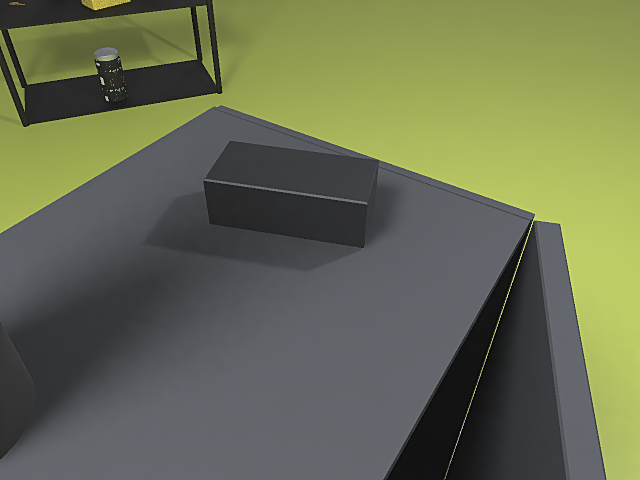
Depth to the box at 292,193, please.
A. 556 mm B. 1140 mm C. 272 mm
C

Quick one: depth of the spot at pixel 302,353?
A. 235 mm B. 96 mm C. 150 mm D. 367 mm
A

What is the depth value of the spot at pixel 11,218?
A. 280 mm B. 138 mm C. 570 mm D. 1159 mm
D

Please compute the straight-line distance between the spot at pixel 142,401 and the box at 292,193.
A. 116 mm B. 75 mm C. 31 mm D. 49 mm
A

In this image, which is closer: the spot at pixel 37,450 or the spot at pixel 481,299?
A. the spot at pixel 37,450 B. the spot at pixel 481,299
A

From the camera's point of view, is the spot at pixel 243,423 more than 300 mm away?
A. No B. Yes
A

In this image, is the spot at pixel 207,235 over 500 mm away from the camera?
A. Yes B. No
B

